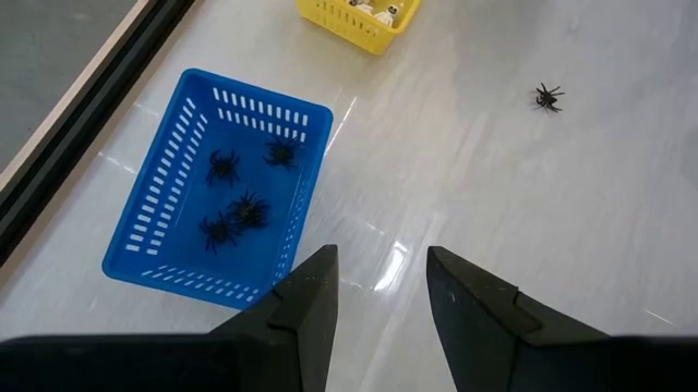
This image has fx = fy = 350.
> Report the point-to-point distance between the surface at 484,76 and the blue basket at 218,186. Report lengths in cm. Round it.
28cm.
> Can you tell if the blue basket at 218,186 is more than 10cm away from the camera? (yes/no)
Yes.
> So how far away from us is the surface at 93,237 in this picture? Report lengths in cm. Round it.
27cm.
> Give the depth of the surface at 396,98 relative to the camera. Report lengths in cm. Round it.
34cm.
> What's the range from the camera to the surface at 399,76? Report lengths in cm. Round it.
34cm.
> For my depth test, please say which of the surface at 484,76 and the surface at 37,166 is the farther object.
The surface at 484,76.
> From this vantage point, how far off is the surface at 468,163? Report lengths in cm. Round it.
33cm.
> Give me the depth of the surface at 464,233. Report lengths in cm. Round it.
32cm.
